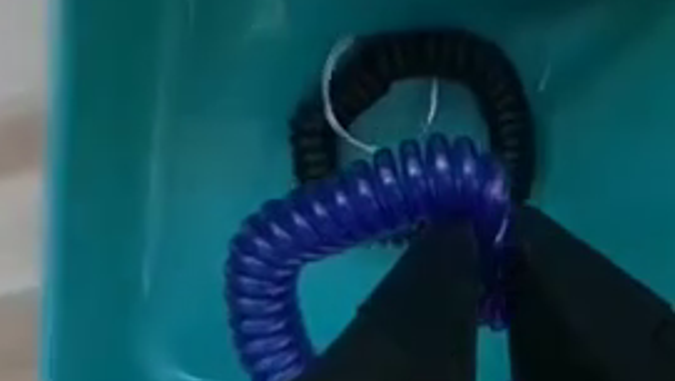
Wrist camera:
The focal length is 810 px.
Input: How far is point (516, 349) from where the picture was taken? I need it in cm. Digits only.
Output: 9.3
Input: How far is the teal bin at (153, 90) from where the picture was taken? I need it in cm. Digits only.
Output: 16.2
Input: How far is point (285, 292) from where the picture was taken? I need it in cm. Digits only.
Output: 12.1
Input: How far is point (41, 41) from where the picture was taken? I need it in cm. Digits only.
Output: 16.3
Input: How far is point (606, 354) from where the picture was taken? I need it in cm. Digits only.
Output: 6.7
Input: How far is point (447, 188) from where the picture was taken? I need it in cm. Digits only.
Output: 10.8
